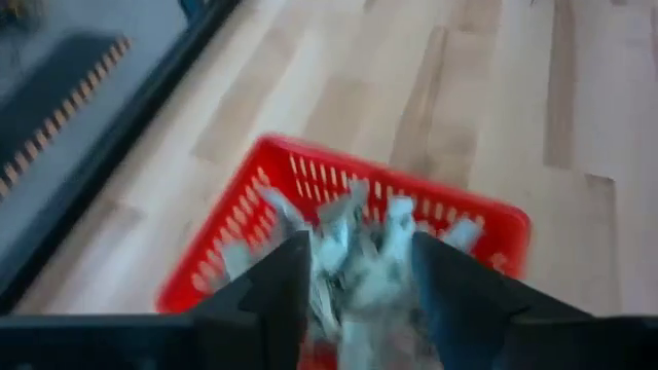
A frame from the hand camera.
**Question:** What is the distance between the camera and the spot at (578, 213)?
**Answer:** 8.2 inches.

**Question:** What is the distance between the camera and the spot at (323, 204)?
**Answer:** 8.8 inches.

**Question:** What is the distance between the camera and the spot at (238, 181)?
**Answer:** 7.5 inches.

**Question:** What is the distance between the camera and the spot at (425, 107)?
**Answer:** 10.4 inches.

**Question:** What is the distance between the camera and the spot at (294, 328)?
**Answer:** 3.2 inches.

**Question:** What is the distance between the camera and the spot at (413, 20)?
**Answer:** 12.4 inches.

